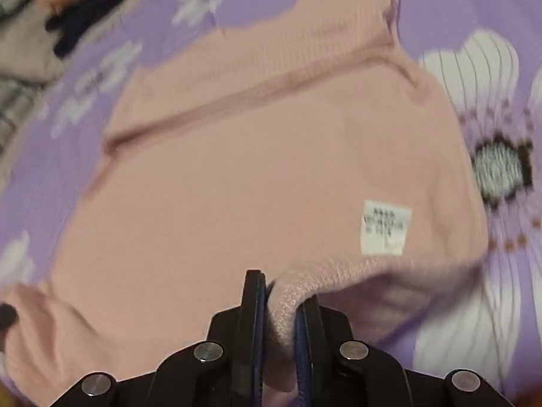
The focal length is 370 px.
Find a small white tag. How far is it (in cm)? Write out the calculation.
Position in the image: (388, 229)
Edge pixels: (360, 226), (407, 234)
Span in the image = √((407 − 360)² + (234 − 226)²) = 48 px
Real span ≈ 2.6 cm
Distance from the camera = focal length × real span ÷ span in the image = 370 × 2.6 ÷ 48 = 20.0 cm
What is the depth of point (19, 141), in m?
0.754
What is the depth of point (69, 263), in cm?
31.2
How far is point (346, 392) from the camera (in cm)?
7.0
